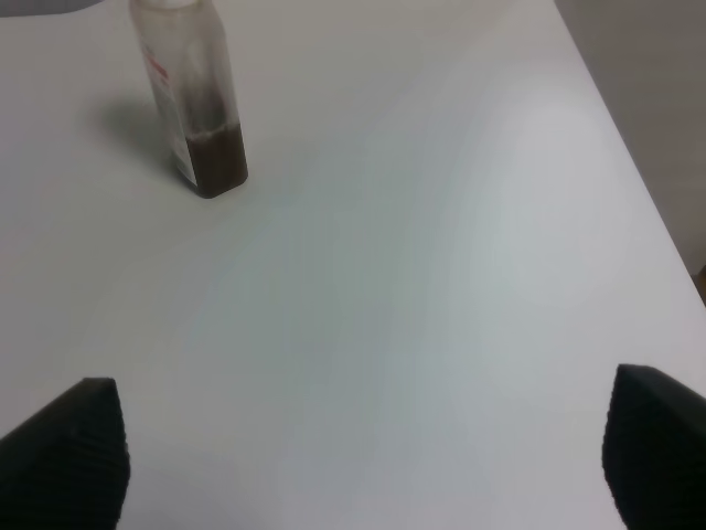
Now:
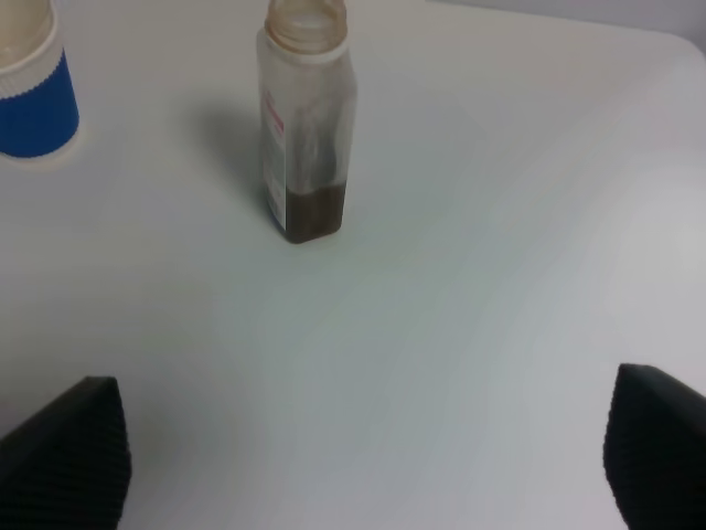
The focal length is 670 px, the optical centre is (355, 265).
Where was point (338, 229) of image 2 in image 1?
[246, 179]
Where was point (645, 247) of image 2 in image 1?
[521, 144]
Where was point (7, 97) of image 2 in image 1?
out of view
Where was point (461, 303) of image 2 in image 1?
[368, 217]
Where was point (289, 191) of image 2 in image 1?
[189, 142]
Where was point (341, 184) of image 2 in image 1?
[235, 127]
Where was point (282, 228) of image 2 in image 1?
[194, 184]
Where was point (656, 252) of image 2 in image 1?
[531, 146]
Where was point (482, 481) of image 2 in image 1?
[411, 351]
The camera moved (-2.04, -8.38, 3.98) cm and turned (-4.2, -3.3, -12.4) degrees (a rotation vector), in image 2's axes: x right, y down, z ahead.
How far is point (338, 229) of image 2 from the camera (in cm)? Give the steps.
Same point in image 1: (246, 179)
Lens distortion: small
Without the rotation = (246, 179) rotated by (4.2, 3.3, 12.4) degrees = (310, 112)
Shift in y = 112 − 229 = -117 px
Pixels from centre = 112 − 265 = -153 px
Depth = (focal length × move down − pixels from centre × move ahead) ÷ shift = (670 × (-8.38) − (-153) × 3.98) ÷ (-117) = (-5614.6 − (-608.94)) ÷ (-117) = -5005.66 ÷ (-117) = 42.8 cm
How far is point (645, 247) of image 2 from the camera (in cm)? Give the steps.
Same point in image 1: (521, 144)
Lens distortion: small
Without the rotation = (521, 144) rotated by (4.2, 3.3, 12.4) degrees = (593, 135)
Shift in y = 135 − 247 = -112 px
Pixels from centre = 135 − 265 = -130 px
Depth = (focal length × move down − pixels from centre × move ahead) ÷ shift = (670 × (-8.38) − (-130) × 3.98) ÷ (-112) = (-5614.6 − (-517.4)) ÷ (-112) = -5097.2 ÷ (-112) = 45.5 cm
